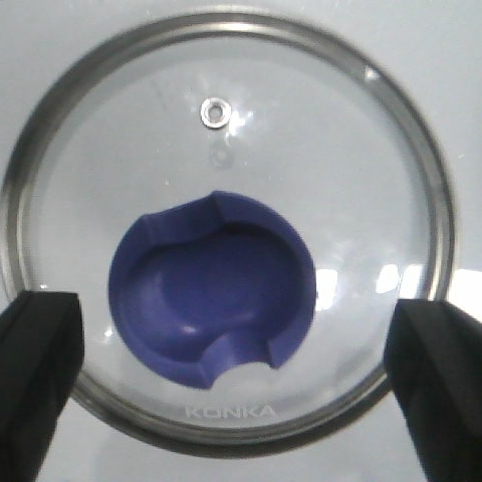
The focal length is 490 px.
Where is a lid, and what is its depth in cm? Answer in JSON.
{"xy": [246, 107], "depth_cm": 18.4}
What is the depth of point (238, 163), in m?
0.188
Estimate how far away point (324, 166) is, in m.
0.186
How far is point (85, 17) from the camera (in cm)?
18.0
